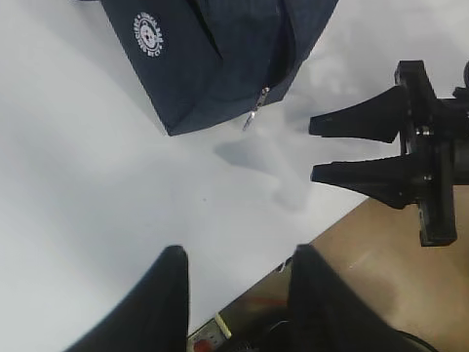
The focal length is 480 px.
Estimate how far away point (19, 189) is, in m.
0.391
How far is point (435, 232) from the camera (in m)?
0.279
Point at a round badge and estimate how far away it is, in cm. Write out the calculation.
Pixel: (147, 32)
Endpoints: (139, 13), (157, 55)
Apparent size = sqrt((157 - 139)^2 + (55 - 13)^2) = 46 px
True size: about 3.3 cm
Depth = focal length * true size / apparent size = 480 * 3.3 / 46 = 34.4 cm
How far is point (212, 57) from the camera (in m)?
0.319
